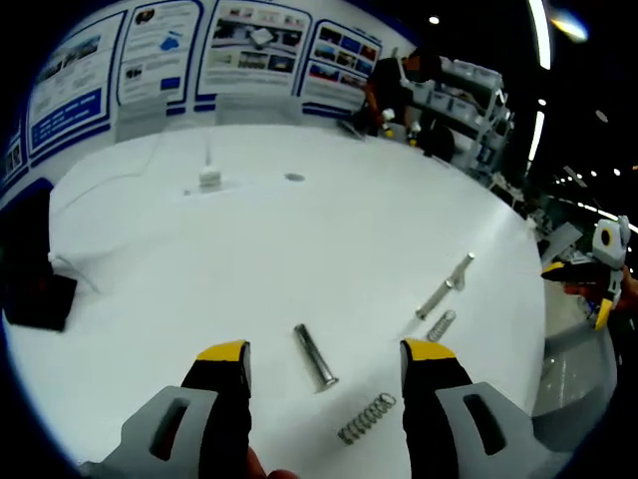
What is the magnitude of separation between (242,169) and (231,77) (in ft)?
5.619

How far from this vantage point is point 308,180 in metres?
0.415

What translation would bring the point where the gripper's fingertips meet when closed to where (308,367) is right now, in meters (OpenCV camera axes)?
(-0.015, 0.041, 0.035)

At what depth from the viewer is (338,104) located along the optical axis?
2083 millimetres

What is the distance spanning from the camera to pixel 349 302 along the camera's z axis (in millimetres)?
212

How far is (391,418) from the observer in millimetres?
124

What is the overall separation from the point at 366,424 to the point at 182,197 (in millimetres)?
374

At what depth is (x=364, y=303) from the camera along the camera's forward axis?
21.5 cm

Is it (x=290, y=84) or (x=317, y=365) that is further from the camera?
(x=290, y=84)

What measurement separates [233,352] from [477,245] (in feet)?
1.680

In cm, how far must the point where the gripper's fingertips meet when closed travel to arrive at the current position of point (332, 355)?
6.1

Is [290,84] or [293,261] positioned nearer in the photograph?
[293,261]

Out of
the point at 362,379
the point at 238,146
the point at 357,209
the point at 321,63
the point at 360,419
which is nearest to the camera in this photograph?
the point at 360,419

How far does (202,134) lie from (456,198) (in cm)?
92.5

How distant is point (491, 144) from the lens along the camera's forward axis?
83.09 inches

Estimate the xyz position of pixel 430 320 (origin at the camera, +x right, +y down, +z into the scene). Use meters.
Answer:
(0.125, 0.089, 0.212)

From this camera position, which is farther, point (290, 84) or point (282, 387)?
point (290, 84)

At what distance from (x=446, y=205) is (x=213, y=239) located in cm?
59.3

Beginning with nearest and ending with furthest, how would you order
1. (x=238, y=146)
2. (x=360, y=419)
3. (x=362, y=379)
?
(x=360, y=419) → (x=362, y=379) → (x=238, y=146)

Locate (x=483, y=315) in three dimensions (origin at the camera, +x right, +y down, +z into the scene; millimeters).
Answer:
(240, 106, 233)

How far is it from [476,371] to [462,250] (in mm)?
257

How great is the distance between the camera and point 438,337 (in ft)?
0.634

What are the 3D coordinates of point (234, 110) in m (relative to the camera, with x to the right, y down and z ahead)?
(-0.372, -0.570, 0.711)

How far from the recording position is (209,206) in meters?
0.280

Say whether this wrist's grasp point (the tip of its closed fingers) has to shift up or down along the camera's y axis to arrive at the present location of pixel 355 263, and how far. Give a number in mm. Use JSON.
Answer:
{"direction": "up", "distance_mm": 35}

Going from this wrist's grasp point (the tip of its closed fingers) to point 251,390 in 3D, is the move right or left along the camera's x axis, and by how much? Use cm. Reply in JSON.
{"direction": "left", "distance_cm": 5.6}

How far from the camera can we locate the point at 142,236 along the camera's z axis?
0.200 meters
